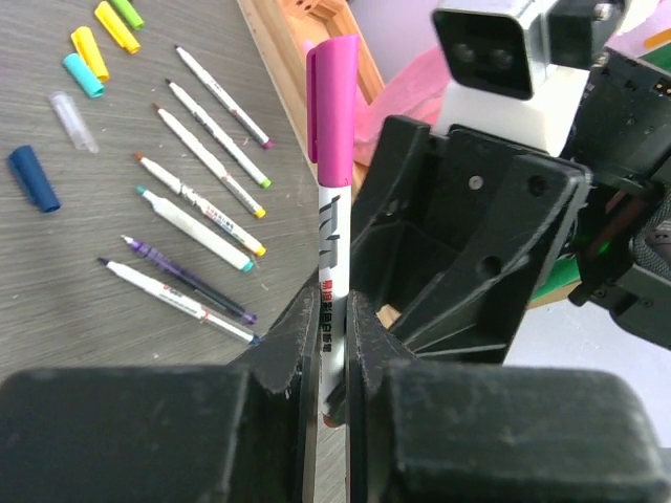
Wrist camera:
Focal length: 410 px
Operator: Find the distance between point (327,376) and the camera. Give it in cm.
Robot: ~14.8cm
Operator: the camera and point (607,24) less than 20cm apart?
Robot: Yes
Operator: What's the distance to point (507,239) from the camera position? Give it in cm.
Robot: ~14.5cm
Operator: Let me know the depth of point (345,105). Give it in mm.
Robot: ~115mm
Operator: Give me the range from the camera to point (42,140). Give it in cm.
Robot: ~26.9cm
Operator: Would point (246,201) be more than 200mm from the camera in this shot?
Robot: Yes
